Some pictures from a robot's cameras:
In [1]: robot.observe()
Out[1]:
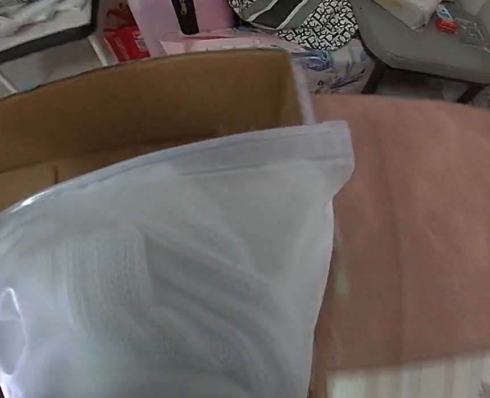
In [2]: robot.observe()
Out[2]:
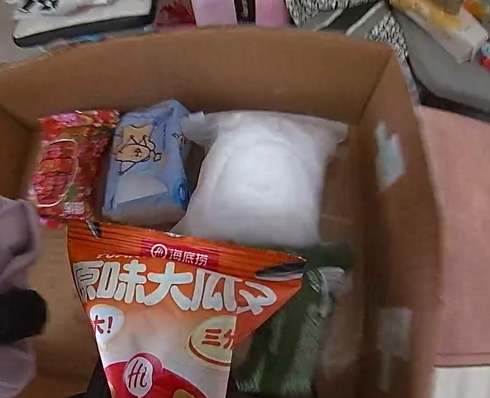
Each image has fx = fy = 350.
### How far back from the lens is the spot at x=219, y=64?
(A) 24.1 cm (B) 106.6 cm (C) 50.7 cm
A

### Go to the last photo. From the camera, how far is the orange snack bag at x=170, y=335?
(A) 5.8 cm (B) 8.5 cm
B

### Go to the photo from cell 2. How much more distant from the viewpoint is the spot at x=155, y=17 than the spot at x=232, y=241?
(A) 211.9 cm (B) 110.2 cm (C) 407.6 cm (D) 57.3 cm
D

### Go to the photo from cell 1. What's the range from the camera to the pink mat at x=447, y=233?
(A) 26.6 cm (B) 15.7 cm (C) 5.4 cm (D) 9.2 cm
A

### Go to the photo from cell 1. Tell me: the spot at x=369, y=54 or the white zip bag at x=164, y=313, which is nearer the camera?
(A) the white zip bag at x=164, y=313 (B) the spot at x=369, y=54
A

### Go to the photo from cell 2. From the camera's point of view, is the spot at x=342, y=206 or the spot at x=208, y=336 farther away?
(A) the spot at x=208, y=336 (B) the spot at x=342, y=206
B

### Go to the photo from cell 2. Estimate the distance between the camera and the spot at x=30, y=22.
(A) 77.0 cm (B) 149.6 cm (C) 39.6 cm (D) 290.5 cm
A

